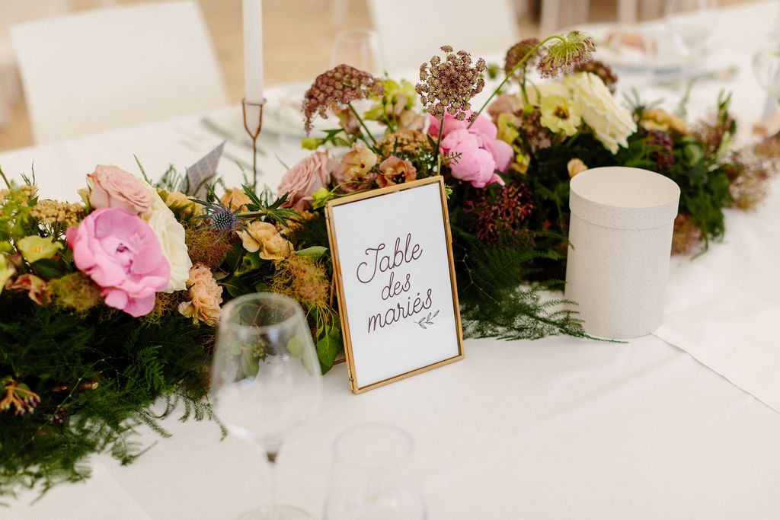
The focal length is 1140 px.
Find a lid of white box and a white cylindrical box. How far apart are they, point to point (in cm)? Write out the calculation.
Lid of white box: at (624, 197), depth: about 112.0 cm
White cylindrical box: at (619, 249), depth: about 110.4 cm
Offset across the image: about 5.1 cm
Depth offset = 112.0 - 110.4 = 1.6 cm
Straight-line distance = sqrt(offset across the image^2 + depth offset^2) = sqrt(5.1^2 + 1.6^2) = 5.3 cm
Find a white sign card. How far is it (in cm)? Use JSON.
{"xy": [394, 281], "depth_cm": 107.0}
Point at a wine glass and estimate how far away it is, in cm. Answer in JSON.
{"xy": [358, 51], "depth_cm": 132.2}
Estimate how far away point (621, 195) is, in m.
1.124
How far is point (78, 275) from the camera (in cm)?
96.7
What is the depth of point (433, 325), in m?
1.090
